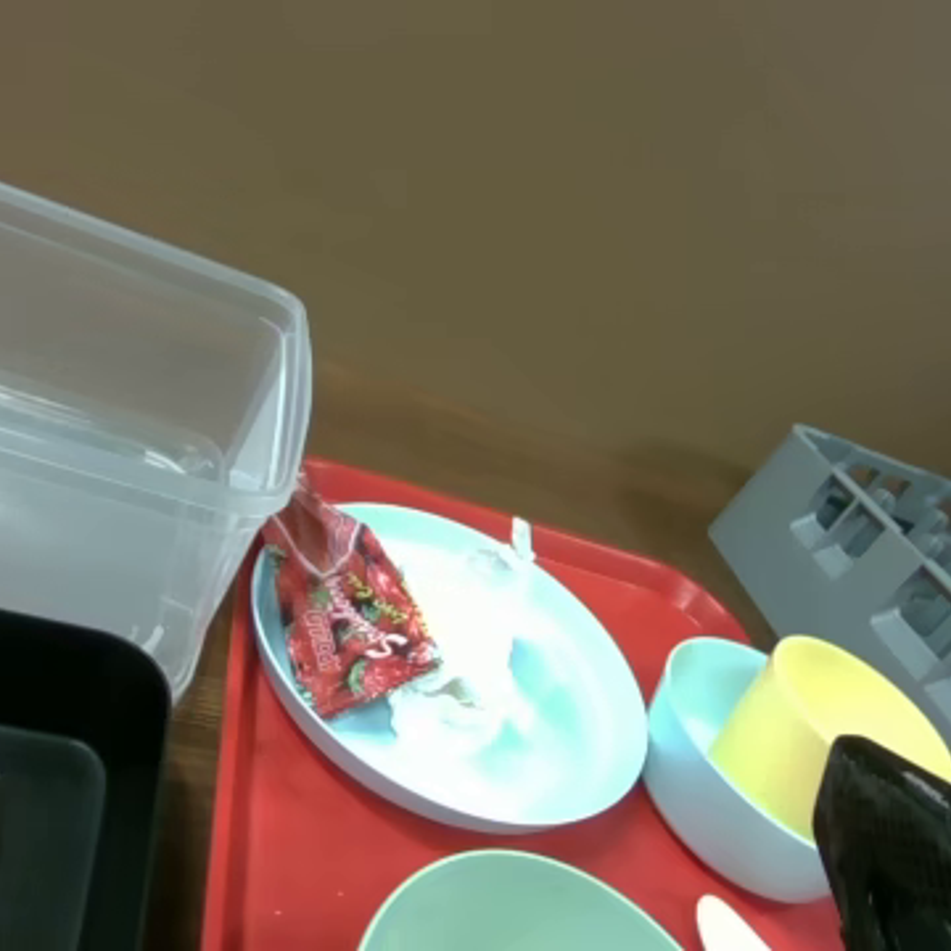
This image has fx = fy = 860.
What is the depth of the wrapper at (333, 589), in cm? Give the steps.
Physical span ≈ 5.1 cm
Edge pixels: (280, 612), (392, 564)
Apparent span = √((392 - 280)² + (612 - 564)²) = 122 px
Depth = focal length × physical span / apparent span = 860 × 5.1 / 122 = 36.0 cm
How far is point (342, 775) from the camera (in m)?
0.31
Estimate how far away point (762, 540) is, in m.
0.59
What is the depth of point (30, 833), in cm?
25.2
